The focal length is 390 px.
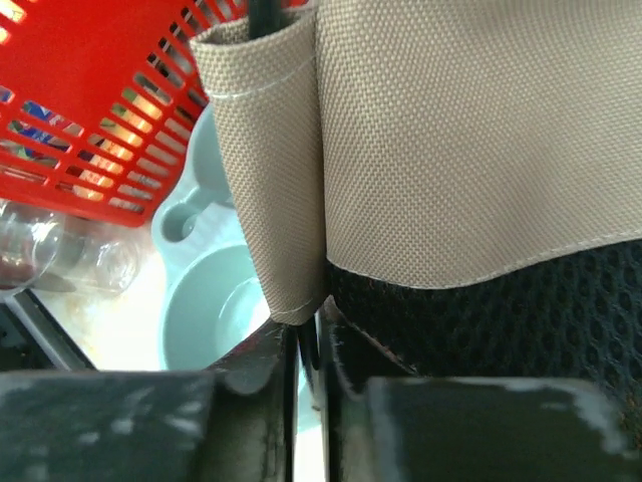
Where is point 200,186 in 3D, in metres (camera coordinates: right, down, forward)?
(-0.101, -0.049, 0.330)

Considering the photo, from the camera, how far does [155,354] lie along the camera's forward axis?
359 millimetres

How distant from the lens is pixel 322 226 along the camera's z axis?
97 millimetres

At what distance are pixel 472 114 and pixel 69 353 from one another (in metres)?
0.451

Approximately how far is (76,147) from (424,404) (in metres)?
0.337

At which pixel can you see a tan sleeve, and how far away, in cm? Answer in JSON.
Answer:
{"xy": [266, 161], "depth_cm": 7.6}

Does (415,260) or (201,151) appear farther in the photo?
(201,151)

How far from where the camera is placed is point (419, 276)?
0.098 m

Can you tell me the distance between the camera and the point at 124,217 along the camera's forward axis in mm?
369

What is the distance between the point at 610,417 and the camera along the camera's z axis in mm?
33

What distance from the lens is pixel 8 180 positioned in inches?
10.79

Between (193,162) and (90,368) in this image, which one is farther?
(90,368)

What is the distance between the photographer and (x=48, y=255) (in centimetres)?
37.9

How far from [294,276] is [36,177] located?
0.960ft

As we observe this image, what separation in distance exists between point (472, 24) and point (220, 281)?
0.282 m

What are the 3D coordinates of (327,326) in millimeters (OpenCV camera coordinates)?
(2, 22, 105)

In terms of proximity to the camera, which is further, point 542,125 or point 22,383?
point 542,125

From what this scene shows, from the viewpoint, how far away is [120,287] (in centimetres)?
39.4
